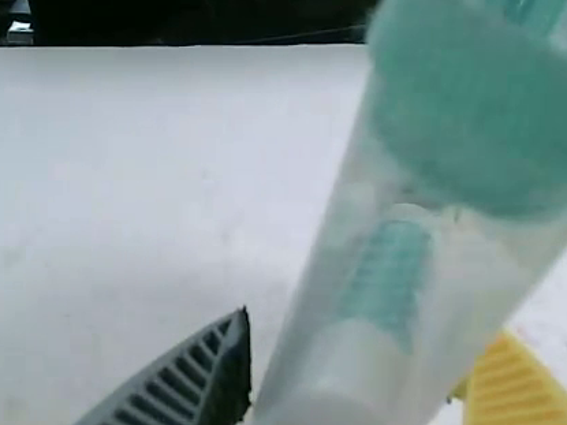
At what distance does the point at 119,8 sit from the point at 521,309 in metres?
0.487

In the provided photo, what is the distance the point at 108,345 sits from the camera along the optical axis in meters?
0.278

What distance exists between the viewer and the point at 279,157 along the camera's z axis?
0.392m

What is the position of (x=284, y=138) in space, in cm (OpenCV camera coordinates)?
(0.1, -4.9, 40.7)

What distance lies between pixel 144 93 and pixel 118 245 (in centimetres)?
14.6

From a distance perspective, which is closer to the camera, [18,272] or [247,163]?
[18,272]

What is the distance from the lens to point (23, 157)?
0.366 meters

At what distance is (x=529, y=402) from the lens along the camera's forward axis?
0.111 metres

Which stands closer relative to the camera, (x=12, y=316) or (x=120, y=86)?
(x=12, y=316)

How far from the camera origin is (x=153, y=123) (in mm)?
405

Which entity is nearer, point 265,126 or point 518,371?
point 518,371

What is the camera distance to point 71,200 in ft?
1.129

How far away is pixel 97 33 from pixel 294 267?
435 mm

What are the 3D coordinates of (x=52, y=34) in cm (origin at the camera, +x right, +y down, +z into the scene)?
(-24.7, -19.0, 66.1)

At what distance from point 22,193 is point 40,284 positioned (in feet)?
0.229

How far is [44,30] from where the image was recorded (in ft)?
2.169

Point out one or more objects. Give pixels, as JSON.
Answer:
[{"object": "pouch", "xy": [466, 148]}]

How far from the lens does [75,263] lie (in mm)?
312
